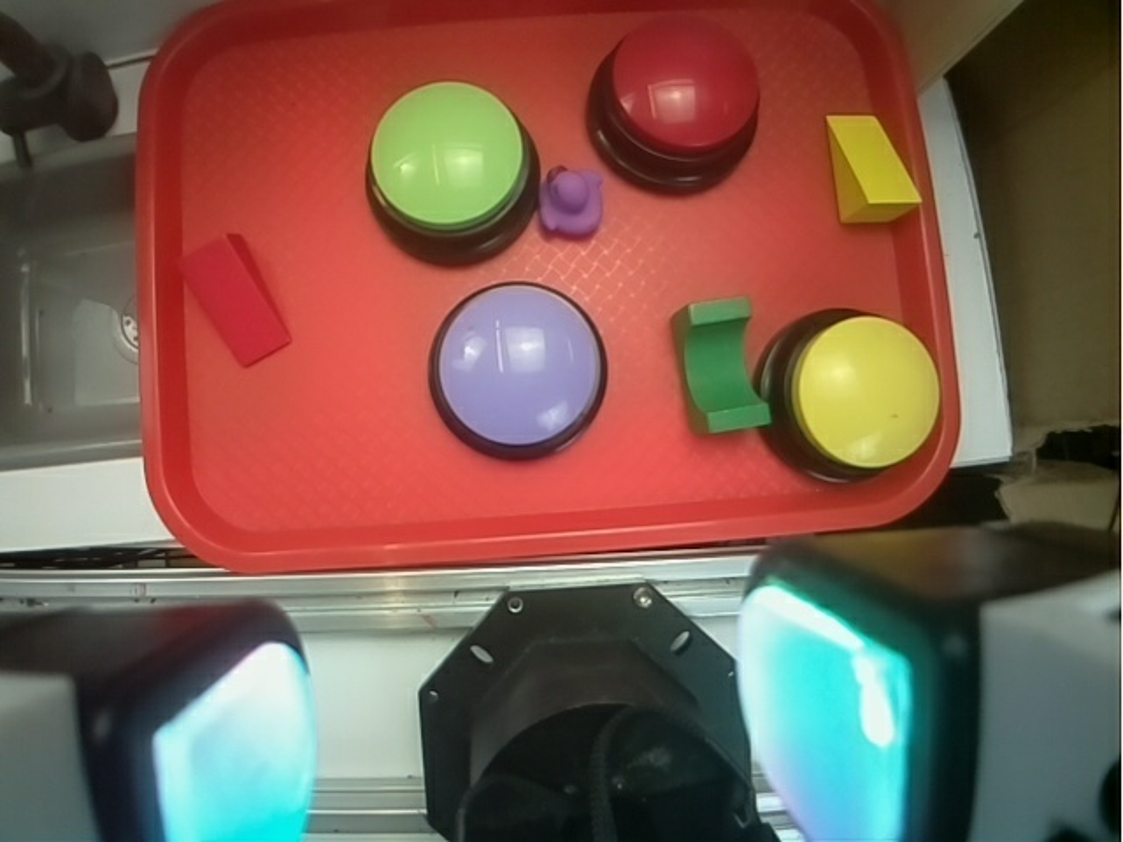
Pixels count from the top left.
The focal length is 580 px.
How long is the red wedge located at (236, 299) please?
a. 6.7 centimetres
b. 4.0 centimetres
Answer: a
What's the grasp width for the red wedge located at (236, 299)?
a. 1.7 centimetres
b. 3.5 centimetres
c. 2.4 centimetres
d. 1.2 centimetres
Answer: b
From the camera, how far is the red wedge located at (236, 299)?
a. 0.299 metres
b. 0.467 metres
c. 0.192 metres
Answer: a
